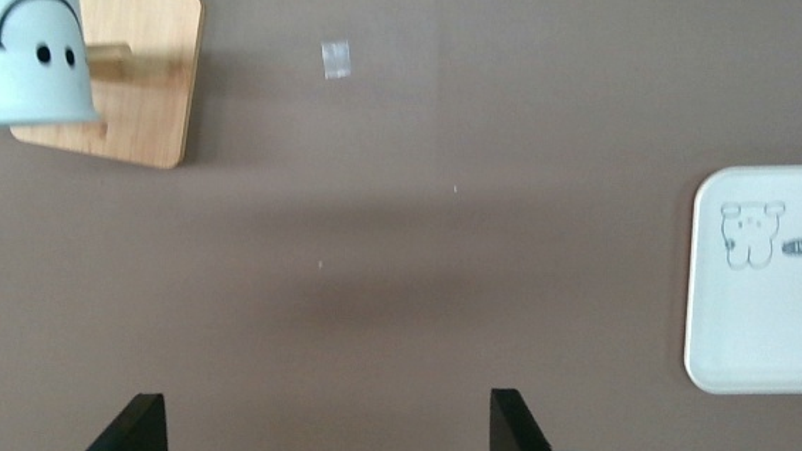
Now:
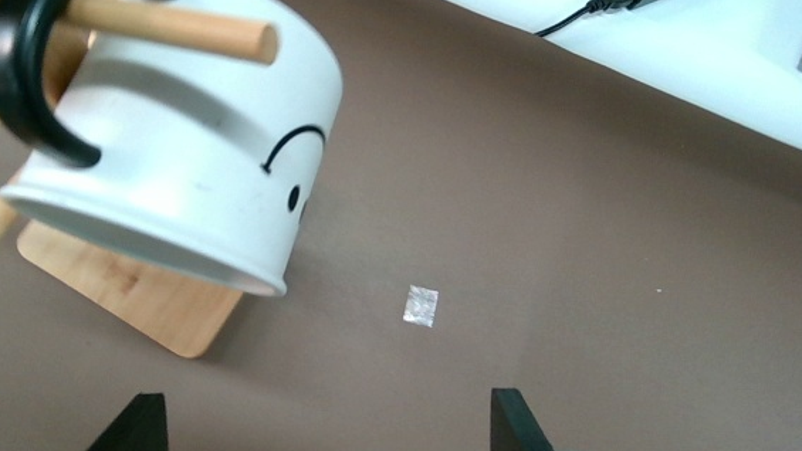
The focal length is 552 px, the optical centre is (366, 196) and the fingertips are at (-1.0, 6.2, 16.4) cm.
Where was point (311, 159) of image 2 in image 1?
[45, 19]
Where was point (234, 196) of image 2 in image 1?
out of view
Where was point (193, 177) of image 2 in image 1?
out of view
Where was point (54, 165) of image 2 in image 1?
out of view
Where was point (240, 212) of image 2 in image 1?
out of view
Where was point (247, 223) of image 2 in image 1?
[7, 87]
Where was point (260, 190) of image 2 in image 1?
[3, 63]
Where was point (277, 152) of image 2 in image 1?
[2, 30]
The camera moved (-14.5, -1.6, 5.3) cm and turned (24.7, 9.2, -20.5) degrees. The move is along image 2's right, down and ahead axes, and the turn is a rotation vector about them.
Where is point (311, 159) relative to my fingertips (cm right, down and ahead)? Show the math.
Match in image 1: (45, 19)
Lens distortion: small
Without the rotation = (45, 19) rotated by (-24.7, -9.2, 20.5) degrees = (-5, 136)
Disparity in x = -5 - 311 = -316 px
Pixels from centre = -5 - 366 = -371 px
Depth = (focal length × move right - pixels from centre × move ahead) / disparity = (552 × (-14.5) - (-371) × 5.3) / (-316) = (-8004 - (-1966.3)) / (-316) = -6037.7 / (-316) = 19.1 cm
Right of the camera = (x - centre x) × depth / focal length = (311 - 366) × 19.1 / 552 = -1.9 cm
Down from the camera = (y - centre y) × depth / focal length = (159 - 196) × 19.1 / 552 = -1.3 cm
Offset = (right, down, depth) - fingertips = (-1.9, -1.3, 19.1) - (-1.0, 6.2, 16.4) = (-0.9, -7.5, 2.7) cm
Between the fingers? no
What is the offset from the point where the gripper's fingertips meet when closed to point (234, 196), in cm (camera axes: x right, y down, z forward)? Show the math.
Match in image 1: out of view, so can't triangulate
Estimated depth ≈ 16.0 cm
Right of the camera = (x - centre x) × depth / focal length = (234 - 366) × 16.0 / 552 = -3.8 cm
Down from the camera = (y - centre y) × depth / focal length = (196 - 196) × 16.0 / 552 = 0.0 cm
Offset = (right, down, depth) - fingertips = (-3.8, 0.0, 16.0) - (-1.0, 6.2, 16.4) = (-2.8, -6.2, -0.4) cm
Between the fingers? no
